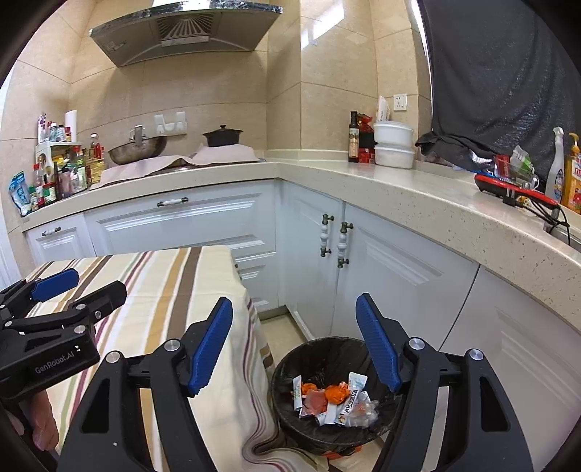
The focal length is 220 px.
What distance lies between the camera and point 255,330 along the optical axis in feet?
1.34

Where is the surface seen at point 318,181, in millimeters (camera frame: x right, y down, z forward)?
(63, -161, 552)

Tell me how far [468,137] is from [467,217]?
0.71 meters

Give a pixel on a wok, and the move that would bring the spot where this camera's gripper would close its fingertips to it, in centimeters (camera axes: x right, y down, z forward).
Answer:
[135, 149], offset (-65.6, -43.4, 56.3)

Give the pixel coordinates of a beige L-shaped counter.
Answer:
[417,196]

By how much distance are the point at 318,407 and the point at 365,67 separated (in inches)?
53.53

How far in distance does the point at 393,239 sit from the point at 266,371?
14.22 inches

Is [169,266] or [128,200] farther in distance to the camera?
[128,200]

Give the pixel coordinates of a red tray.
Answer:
(515, 191)

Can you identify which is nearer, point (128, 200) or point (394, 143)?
point (128, 200)

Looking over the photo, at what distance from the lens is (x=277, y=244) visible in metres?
0.95

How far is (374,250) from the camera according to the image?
442 millimetres

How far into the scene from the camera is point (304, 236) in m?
0.74

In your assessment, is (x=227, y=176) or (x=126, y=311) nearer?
(x=126, y=311)

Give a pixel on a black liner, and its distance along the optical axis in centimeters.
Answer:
[286, 367], 42.7 centimeters

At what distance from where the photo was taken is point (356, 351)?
463mm

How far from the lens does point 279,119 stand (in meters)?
1.03

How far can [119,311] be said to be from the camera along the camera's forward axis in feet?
0.94

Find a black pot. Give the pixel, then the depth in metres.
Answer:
(222, 136), 0.901 metres

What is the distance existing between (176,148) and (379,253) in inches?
47.31

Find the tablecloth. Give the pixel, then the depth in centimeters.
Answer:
[232,363], 23.6 centimeters

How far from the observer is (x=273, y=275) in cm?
100.3

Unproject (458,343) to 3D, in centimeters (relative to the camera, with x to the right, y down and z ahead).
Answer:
(26.9, 16.1, 26.3)
